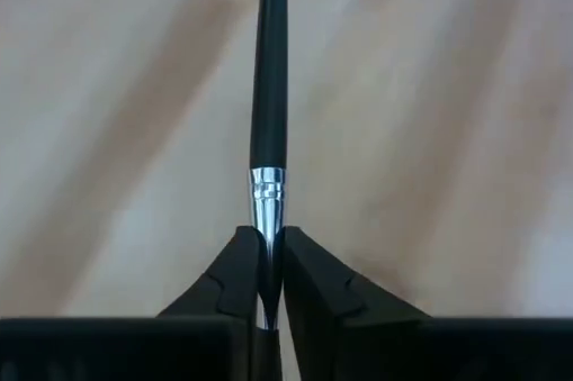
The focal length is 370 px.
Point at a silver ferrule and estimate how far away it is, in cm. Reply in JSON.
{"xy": [266, 177], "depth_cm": 9.9}
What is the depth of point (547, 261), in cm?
16.4
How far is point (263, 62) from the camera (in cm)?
10.9
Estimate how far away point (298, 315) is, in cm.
8.2
